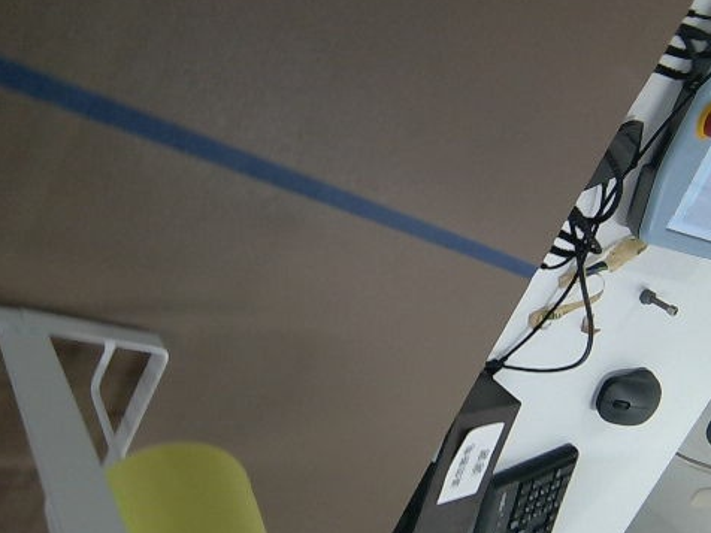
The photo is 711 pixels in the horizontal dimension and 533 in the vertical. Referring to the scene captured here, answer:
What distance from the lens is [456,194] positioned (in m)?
0.394

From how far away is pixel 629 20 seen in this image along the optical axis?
40.1cm

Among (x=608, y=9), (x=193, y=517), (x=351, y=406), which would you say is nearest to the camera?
(x=193, y=517)

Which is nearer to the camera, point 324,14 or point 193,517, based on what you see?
point 193,517

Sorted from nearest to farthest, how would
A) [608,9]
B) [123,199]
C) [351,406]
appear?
1. [123,199]
2. [608,9]
3. [351,406]

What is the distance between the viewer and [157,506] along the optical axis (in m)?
0.238

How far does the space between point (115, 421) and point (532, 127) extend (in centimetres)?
27.7

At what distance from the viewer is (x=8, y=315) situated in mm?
284

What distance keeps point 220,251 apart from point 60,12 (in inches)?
4.82

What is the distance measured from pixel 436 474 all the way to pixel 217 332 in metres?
0.311

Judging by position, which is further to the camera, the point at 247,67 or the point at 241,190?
the point at 241,190

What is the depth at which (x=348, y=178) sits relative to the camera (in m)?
0.348

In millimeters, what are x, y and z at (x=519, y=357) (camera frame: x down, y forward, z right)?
(92, 692, 165)

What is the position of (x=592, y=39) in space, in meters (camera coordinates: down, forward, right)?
(-0.130, 0.392, 0.135)

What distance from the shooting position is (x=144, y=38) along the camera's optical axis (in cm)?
26.7

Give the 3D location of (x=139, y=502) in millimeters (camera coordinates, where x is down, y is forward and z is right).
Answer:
(82, 240, -74)

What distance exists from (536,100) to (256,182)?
6.87 inches

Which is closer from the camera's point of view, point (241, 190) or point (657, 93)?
point (241, 190)

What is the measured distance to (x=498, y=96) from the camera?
375 millimetres

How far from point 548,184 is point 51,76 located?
29.1 cm

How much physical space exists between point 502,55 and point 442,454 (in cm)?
34.5

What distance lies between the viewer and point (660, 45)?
42.5cm

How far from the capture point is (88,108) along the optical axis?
0.269 m
